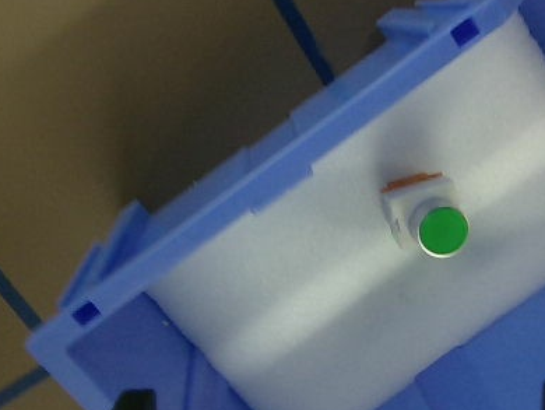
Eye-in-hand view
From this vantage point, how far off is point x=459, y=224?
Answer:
14.1 inches
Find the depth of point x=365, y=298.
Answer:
15.9 inches
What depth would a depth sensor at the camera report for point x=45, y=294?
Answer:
16.3 inches
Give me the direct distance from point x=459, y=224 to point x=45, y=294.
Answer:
10.1 inches
